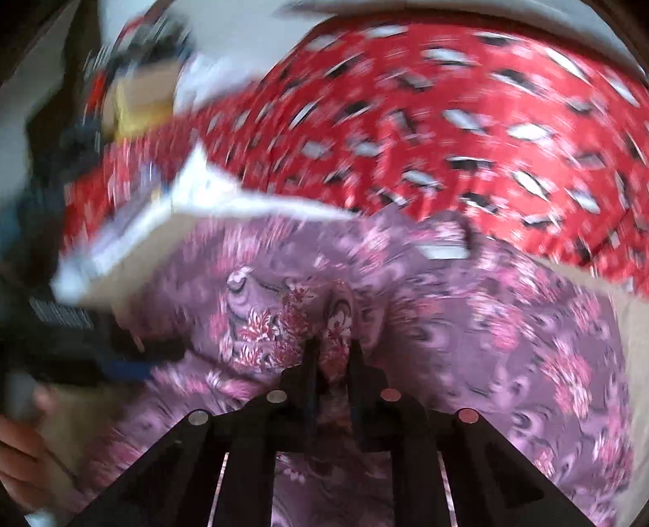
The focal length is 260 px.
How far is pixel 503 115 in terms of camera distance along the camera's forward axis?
19.0 centimetres

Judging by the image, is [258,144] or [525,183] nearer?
[525,183]

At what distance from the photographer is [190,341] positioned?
0.555 feet

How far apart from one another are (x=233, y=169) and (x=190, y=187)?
0.377 feet

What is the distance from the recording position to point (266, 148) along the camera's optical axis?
391 millimetres

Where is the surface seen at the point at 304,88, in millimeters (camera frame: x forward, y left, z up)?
(295, 29, 246)

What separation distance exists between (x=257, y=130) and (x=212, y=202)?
0.16 metres

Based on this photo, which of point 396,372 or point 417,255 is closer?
point 396,372

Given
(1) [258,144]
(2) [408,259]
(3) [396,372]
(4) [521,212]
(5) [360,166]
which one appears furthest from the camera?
(1) [258,144]

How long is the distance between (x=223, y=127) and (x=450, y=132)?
0.40m

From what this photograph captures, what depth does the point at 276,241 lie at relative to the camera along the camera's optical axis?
0.23 m

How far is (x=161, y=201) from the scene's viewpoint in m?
0.50

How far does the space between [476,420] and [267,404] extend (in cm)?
6.5

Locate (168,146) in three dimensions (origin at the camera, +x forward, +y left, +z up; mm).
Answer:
(529, 408, 313)

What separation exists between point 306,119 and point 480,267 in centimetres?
29.5

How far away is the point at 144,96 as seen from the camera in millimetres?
518

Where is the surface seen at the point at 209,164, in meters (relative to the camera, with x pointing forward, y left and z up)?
(0.474, 0.242, 0.211)

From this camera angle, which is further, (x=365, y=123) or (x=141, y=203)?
(x=141, y=203)

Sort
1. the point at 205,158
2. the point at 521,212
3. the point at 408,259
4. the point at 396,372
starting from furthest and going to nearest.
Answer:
the point at 205,158
the point at 521,212
the point at 408,259
the point at 396,372

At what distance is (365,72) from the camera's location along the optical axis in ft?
0.80

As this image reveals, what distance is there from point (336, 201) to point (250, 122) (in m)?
0.20

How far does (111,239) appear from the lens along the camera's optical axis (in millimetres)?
389

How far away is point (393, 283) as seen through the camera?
7.41 inches
